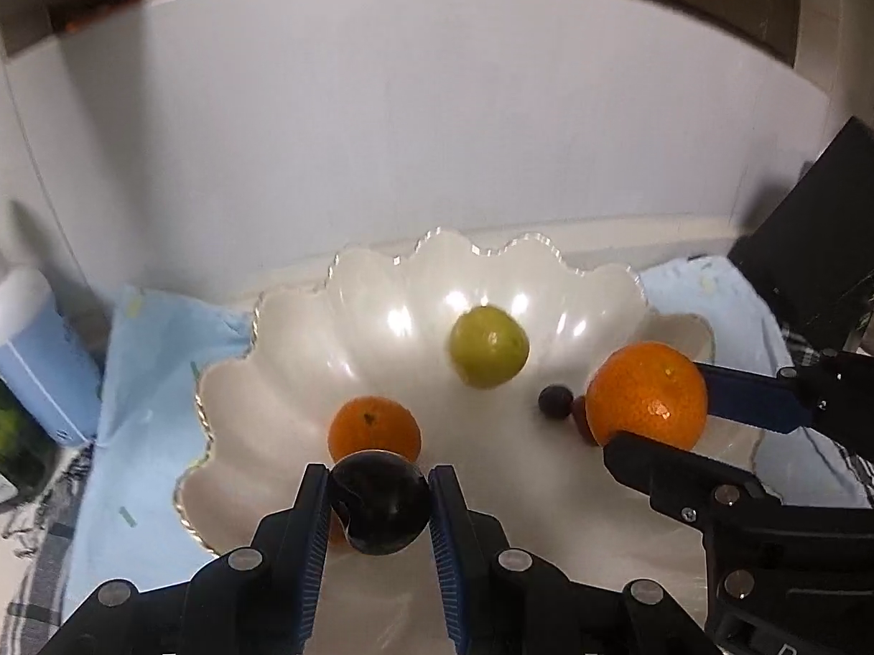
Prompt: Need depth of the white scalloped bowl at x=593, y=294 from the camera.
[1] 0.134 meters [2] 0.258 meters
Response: [2]

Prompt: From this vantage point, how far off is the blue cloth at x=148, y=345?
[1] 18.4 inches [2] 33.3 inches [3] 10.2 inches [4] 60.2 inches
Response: [3]

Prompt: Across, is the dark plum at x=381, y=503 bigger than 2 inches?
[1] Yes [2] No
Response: [2]

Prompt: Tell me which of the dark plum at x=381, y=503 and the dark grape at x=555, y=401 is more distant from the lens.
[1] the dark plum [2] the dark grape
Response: [2]

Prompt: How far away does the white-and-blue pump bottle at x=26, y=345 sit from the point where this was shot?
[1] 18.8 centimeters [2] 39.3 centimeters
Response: [1]

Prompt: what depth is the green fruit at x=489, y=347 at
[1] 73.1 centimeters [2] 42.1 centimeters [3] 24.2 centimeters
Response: [3]

